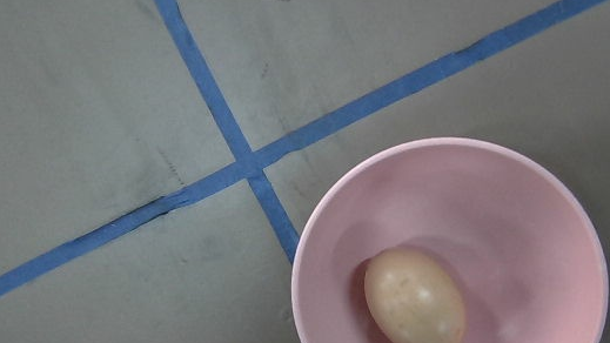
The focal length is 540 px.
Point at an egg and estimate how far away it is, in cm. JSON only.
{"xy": [415, 302], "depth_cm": 24.5}
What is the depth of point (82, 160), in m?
0.284
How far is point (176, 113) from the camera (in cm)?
27.7
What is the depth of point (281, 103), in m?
0.271
